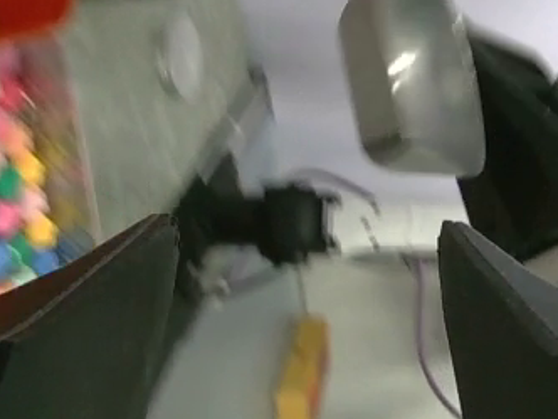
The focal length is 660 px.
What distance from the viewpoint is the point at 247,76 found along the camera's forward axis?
2.932 feet

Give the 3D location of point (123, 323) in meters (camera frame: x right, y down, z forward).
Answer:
(-0.026, 0.019, 0.117)

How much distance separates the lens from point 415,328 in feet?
3.91

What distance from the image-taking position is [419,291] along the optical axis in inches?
44.79

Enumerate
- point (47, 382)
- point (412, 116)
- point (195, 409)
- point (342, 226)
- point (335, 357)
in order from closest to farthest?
point (47, 382), point (412, 116), point (342, 226), point (195, 409), point (335, 357)

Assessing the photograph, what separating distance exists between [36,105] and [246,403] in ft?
2.01

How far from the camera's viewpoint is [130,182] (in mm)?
595

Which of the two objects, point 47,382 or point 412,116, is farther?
point 412,116

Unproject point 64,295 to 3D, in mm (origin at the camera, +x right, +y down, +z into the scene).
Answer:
(-31, 12, 99)

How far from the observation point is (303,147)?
40.07 inches

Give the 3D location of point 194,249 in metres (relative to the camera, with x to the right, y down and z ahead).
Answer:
(-0.090, 0.042, 0.725)

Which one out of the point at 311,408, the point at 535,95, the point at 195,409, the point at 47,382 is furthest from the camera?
the point at 311,408

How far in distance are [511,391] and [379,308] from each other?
1117 mm

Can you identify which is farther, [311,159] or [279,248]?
[311,159]

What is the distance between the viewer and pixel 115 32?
0.56m

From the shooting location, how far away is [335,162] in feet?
3.35

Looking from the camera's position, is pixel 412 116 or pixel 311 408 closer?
pixel 412 116

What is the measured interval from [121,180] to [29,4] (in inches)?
8.15

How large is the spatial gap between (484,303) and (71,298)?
0.208 ft

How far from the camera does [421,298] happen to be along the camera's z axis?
114.6 centimetres

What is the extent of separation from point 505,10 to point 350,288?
22.05 inches

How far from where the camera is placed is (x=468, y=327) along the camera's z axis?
11.9 centimetres

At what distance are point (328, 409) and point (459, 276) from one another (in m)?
1.31
